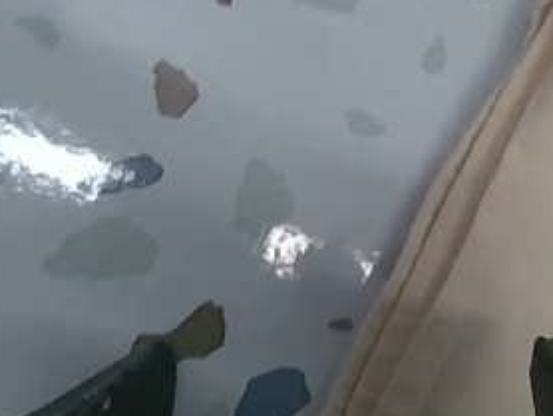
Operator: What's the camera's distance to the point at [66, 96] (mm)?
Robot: 155 mm
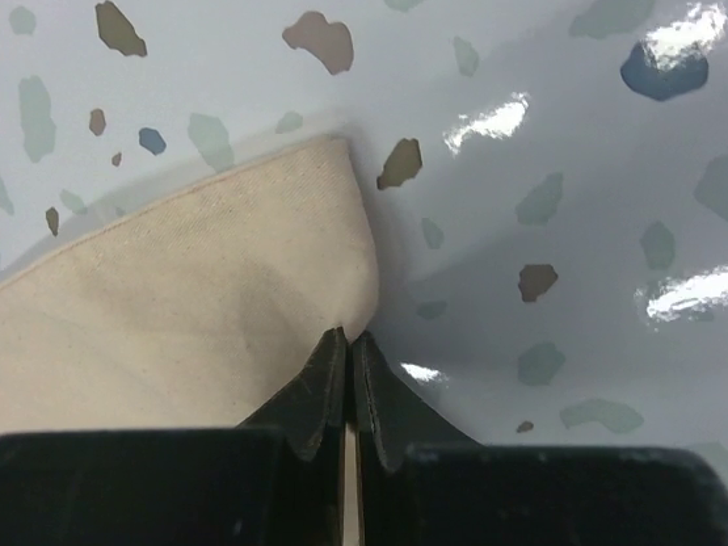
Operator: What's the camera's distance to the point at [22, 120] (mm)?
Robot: 166 mm
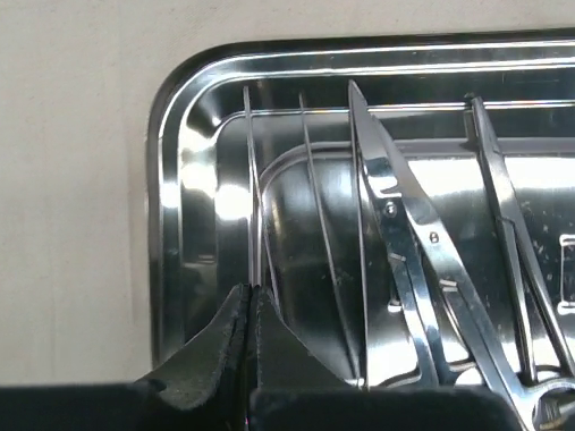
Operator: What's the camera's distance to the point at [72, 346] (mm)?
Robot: 173 mm
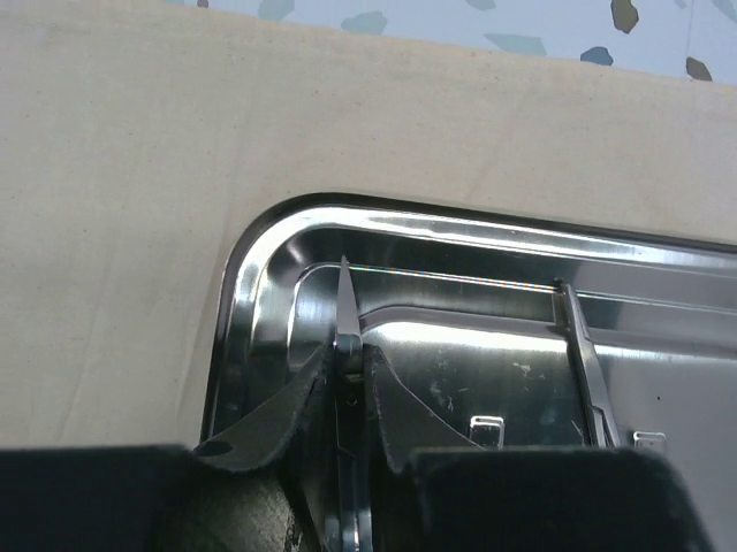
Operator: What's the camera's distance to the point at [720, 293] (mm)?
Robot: 156 mm
